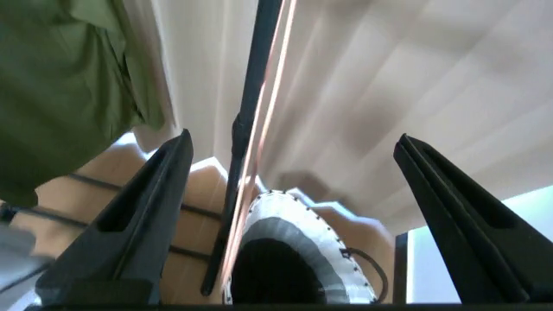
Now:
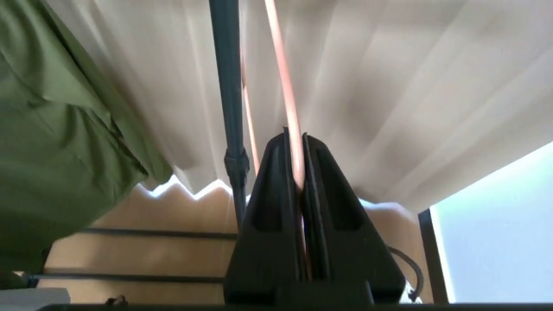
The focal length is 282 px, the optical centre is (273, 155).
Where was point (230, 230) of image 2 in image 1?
[214, 209]
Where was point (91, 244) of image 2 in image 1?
[76, 191]
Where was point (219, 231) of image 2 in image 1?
[203, 207]
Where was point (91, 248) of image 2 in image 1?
[75, 194]
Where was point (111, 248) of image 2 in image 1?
[94, 199]
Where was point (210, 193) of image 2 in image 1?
[201, 170]
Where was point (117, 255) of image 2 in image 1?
[99, 207]
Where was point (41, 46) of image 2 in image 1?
out of view
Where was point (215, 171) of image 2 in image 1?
[213, 148]
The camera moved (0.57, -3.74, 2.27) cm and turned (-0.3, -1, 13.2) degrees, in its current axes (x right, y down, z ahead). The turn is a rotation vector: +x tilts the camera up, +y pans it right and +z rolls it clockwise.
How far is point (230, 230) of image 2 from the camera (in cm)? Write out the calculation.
Same point in image 1: (214, 209)
Lens distortion: small
With the camera's turn undone = (214, 209) rotated by (0.3, 1, -13.2) degrees = (233, 219)
Shift in y = 219 − 230 = -11 px
Pixels from centre = 219 − 155 = 64 px
Depth = (focal length × move down − pixels from centre × move ahead) / shift = (282 × (-3.74) − 64 × 2.27) / (-11) = (-1054.68 − 145.28) / (-11) = -1199.96 / (-11) = 109.1 cm
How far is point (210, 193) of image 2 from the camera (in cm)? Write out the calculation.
Same point in image 1: (201, 170)
Lens distortion: small
With the camera's turn undone = (201, 170) rotated by (0.3, 1, -13.2) degrees = (211, 184)
Shift in y = 184 − 193 = -9 px, too small to triangulate
Depth ≈ 111.5 cm
